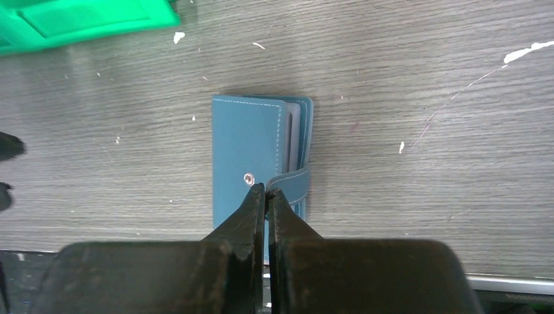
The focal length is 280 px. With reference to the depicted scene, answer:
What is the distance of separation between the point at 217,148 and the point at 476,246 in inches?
7.67

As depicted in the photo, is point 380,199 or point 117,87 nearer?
point 380,199

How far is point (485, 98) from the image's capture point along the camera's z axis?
17.7cm

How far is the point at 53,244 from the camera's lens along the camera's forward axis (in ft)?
0.972

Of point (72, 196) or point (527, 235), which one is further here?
point (72, 196)

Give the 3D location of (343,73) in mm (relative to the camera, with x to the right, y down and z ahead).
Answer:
(48, -59, 193)

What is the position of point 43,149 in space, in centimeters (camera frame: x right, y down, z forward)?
(-22.3, -1.1, 27.1)

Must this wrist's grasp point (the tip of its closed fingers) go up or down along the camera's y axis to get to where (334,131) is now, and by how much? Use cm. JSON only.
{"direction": "up", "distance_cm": 3.9}

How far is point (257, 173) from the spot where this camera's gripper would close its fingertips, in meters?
0.035

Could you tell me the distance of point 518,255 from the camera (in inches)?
7.55

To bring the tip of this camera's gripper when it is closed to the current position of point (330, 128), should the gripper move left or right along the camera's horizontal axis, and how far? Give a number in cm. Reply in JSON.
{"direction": "right", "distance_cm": 4.4}

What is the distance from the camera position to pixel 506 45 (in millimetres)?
168

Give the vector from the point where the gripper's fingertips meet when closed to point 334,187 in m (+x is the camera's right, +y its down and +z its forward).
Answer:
(0.049, 0.002, 0.063)

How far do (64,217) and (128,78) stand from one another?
6.45 inches

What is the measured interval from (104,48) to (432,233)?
0.968ft

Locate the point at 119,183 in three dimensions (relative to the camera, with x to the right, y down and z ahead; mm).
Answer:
(-142, 21, 258)

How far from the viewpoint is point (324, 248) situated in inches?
1.32

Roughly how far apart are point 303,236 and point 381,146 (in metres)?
0.136

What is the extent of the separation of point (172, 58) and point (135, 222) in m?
0.153

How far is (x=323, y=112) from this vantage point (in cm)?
20.2

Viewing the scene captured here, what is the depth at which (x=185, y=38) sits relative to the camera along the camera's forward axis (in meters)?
0.214

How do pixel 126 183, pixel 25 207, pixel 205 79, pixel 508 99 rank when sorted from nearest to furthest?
pixel 508 99 < pixel 205 79 < pixel 126 183 < pixel 25 207

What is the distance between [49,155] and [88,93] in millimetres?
81

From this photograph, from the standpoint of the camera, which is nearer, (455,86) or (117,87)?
(455,86)

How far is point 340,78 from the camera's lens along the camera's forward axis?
194mm

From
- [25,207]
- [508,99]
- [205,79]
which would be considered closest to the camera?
[508,99]

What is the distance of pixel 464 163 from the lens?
0.188 meters
